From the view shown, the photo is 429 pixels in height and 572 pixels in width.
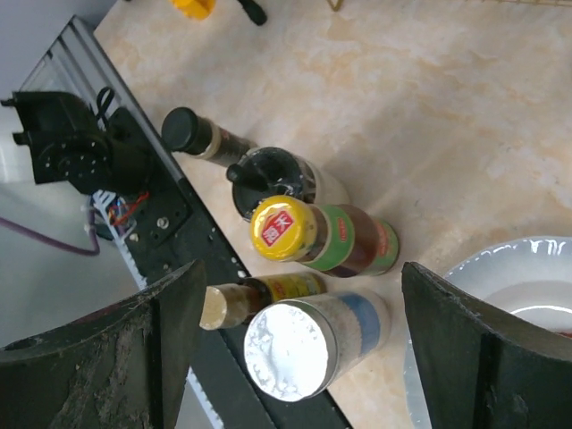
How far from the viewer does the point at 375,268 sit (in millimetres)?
296

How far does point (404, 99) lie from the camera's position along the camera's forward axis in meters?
0.363

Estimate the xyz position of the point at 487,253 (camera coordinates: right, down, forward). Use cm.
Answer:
(15.1, 2.9, 27.8)

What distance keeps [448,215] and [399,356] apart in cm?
13.2

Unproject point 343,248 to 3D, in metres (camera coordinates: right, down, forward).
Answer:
(0.035, 0.021, 0.229)

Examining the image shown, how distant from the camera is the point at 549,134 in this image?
0.302 meters

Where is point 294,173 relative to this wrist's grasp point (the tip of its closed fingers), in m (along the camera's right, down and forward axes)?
(0.000, -0.051, 0.132)

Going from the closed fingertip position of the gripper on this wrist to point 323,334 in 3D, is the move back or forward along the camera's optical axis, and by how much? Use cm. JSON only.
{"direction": "forward", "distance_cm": 6.8}

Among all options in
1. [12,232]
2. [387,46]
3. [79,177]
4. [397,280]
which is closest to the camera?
[397,280]

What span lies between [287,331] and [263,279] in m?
0.077

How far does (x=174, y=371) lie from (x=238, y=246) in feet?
1.030

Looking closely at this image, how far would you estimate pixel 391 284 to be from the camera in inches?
13.65

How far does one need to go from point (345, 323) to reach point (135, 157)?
1.105 ft

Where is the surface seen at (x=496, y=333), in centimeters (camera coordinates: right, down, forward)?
(4.4, 2.5, 7.8)

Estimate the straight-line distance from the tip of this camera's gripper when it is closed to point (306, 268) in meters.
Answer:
0.244

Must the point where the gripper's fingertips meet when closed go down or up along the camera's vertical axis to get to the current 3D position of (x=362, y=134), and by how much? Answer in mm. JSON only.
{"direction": "up", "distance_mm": 101}

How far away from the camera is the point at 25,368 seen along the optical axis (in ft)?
0.189

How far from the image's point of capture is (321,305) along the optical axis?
243 millimetres

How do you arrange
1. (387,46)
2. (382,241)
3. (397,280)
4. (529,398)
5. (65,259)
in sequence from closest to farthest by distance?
(529,398) → (382,241) → (397,280) → (387,46) → (65,259)

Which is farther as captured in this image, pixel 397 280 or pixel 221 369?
pixel 221 369

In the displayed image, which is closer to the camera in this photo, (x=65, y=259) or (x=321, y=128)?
(x=321, y=128)

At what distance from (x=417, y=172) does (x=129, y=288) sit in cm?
37.2

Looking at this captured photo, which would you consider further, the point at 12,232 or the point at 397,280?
the point at 12,232

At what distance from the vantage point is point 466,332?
8.6 cm

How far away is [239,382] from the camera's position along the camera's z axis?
0.400 m

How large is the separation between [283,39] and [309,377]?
36.3cm

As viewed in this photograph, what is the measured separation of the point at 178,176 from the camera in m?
0.482
